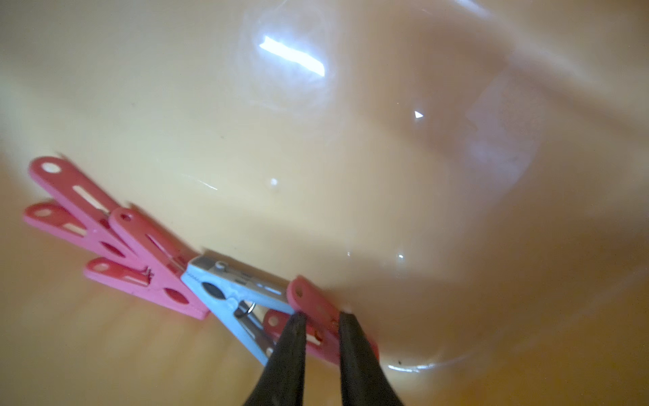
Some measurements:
**Question:** Based on this photo, what's the distance between the spot at (209, 320) and the spot at (334, 58)? (in inches)
**Answer:** I'd say 5 inches.

**Question:** i need the depth for the spot at (208, 40)
(in inches)
**Answer:** Maybe 3 inches.

**Question:** Depth reading at the spot at (415, 164)? (in inches)
**Answer:** Depth: 3 inches.

**Question:** distance camera the spot at (209, 320)
(in inches)
**Answer:** Around 5 inches.

**Question:** Estimate the real-world distance between the spot at (121, 172) and the spot at (295, 53). (in inches)
**Answer:** Roughly 3 inches in a straight line.

**Question:** How far is the spot at (121, 172) from me, looking through this camera? (in inches)
**Answer:** Estimated at 4 inches.

**Question:** Kindly provide the distance between the spot at (359, 67) and the spot at (208, 40). (in inches)
**Answer:** 2 inches

